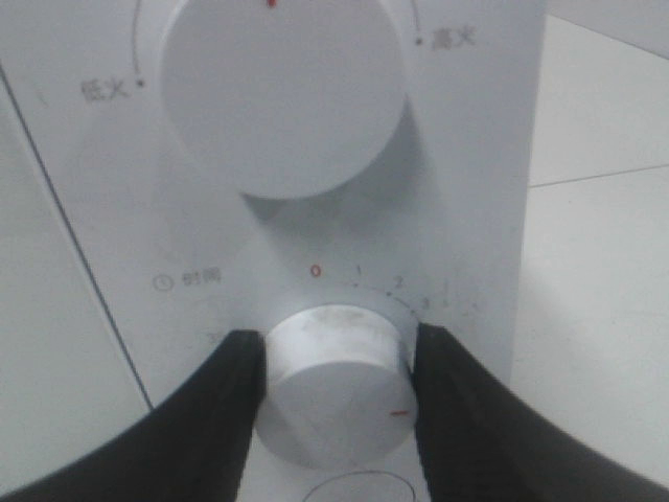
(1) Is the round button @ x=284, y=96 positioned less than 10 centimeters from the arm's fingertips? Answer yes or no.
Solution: yes
